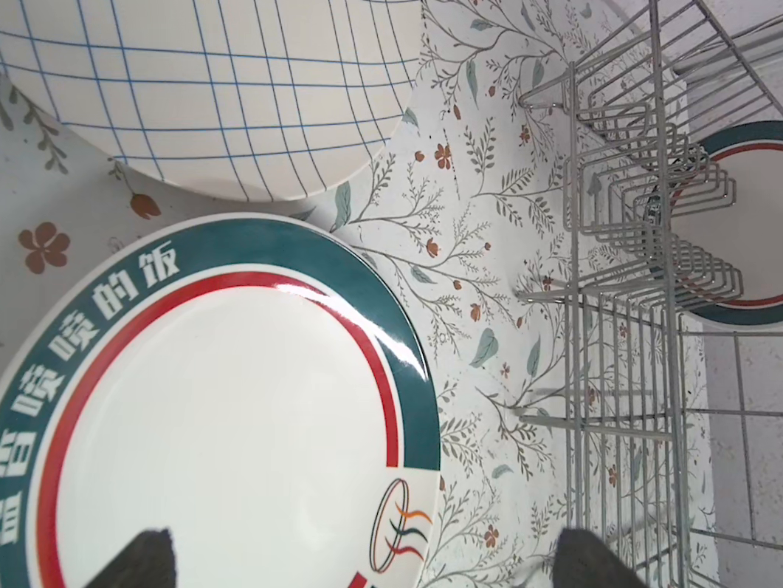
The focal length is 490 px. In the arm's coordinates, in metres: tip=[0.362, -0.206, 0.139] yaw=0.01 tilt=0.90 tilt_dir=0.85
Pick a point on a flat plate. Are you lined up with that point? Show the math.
Flat plate: at (204, 448)
Going straight down, the gripper lands at: (161, 455)
Error right in the image ≈ 0.018 m
Error up in the image ≈ 0.001 m
Image right, in the arm's axes = (cos(yaw), sin(yaw)) = (cos(0.01), sin(0.01)) = (1.000, 0.010)
Image up, in the arm's axes = (-sin(yaw), cos(yaw)) = (-0.010, 1.000)
Move = error right × image right + error up × image up = 0.018 × (1.000, 0.010) + 0.001 × (-0.010, 1.000) = (0.018, 0.001) m
Goal = tip + move = (0.362, -0.206) + (0.018, 0.001) = (0.380, -0.205) m
Distance to move = √(0.018² + 0.001²) = 0.018 m
Lined up (within 0.02 m)? 0.018 < 0.02, so yes
